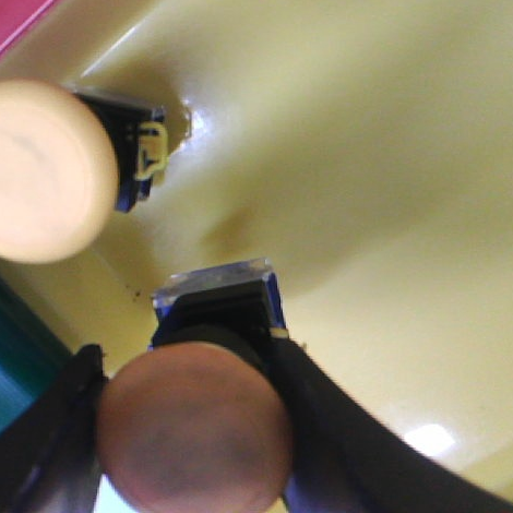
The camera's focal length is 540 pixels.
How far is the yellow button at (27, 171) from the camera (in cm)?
11.6
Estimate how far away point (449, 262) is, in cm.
18.7
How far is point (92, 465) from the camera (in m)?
0.094
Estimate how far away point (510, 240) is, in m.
0.183
